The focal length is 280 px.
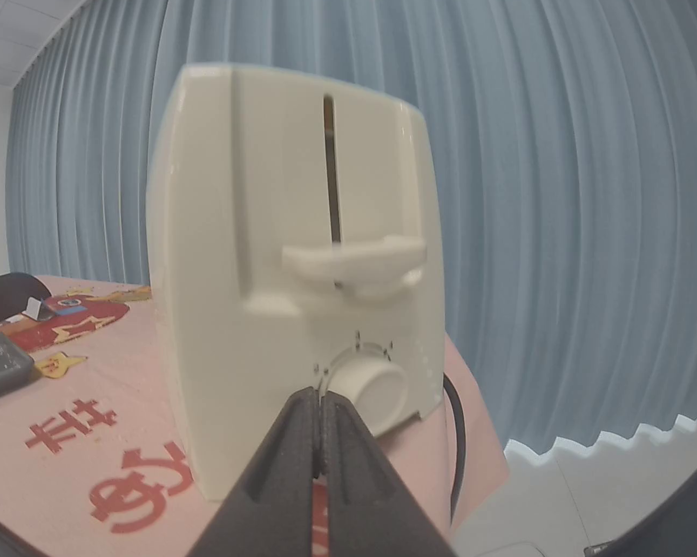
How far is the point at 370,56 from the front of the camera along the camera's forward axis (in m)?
0.744

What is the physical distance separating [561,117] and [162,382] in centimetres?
109.5

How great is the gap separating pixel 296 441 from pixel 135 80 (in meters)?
1.690

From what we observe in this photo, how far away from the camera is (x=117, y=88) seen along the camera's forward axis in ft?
3.234

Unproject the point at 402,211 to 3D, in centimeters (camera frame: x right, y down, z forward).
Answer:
(2.3, -2.7, 11.4)

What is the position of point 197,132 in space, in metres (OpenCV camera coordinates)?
(-0.044, -0.043, 0.069)

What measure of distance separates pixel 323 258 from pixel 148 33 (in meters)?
1.779

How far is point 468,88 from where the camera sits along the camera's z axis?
723 millimetres

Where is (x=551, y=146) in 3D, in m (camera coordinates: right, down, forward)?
(0.631, -0.385, 0.702)

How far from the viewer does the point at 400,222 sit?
0.114 meters

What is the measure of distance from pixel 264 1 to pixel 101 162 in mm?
1175

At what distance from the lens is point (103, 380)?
0.503 feet

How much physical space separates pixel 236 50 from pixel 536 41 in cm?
108.2

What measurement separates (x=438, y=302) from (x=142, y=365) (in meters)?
0.218

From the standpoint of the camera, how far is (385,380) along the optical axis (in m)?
0.099

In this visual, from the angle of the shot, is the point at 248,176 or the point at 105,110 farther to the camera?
the point at 105,110

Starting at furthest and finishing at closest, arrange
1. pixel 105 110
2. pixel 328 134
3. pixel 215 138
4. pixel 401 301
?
pixel 105 110
pixel 401 301
pixel 328 134
pixel 215 138

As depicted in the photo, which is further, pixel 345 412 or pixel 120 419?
pixel 120 419

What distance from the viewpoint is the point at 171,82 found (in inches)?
35.38

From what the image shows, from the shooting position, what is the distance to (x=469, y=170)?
2.516 feet

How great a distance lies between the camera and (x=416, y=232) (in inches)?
4.62

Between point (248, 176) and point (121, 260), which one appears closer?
point (248, 176)

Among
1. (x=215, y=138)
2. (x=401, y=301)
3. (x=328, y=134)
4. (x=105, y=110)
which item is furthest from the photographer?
(x=105, y=110)
